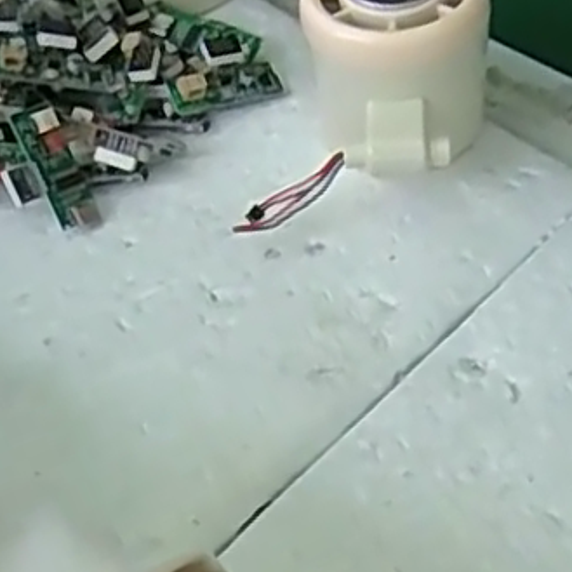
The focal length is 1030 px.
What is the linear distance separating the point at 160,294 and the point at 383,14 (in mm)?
104

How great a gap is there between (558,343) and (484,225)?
0.047 metres

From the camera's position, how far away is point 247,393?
0.284 metres

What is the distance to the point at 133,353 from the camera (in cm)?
29.8

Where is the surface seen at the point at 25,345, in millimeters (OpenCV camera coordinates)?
(-76, 17, 306)

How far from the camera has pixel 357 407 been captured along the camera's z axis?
280 mm

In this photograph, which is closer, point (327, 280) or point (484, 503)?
point (484, 503)

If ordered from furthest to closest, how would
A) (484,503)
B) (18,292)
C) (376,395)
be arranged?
(18,292) → (376,395) → (484,503)

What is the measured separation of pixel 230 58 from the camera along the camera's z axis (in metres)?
0.350

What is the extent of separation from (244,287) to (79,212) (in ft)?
0.197

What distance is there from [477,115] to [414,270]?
0.199ft

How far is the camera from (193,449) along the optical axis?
275 millimetres

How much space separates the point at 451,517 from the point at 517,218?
4.01 inches

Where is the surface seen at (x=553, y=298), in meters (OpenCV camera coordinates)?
(0.078, 0.003, 0.293)

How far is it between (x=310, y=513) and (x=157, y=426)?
49 mm

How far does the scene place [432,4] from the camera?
0.959 ft

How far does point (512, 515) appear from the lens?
25.3 centimetres

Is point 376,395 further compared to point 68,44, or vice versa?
point 68,44

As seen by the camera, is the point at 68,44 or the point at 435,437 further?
the point at 68,44

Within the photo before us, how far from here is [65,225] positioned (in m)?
0.328

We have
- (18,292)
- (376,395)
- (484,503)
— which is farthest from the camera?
(18,292)

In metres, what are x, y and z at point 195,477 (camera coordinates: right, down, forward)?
(-0.024, 0.050, 0.271)

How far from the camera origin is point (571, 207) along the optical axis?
0.314 metres
